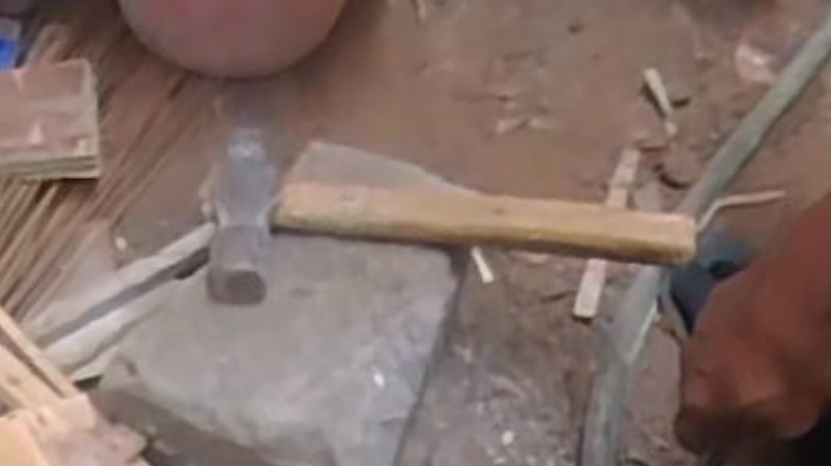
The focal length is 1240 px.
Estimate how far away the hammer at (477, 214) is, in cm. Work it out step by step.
Opposite edges: (222, 134), (693, 254)
Real size across the line of sight ~ 28.6 cm
Size in pixels = sqrt((693 - 222)**2 + (254 - 134)**2) = 486 px
Distance from the camera = focal length * real size / size in pixels = 1240 * 28.6 / 486 = 73.0 cm
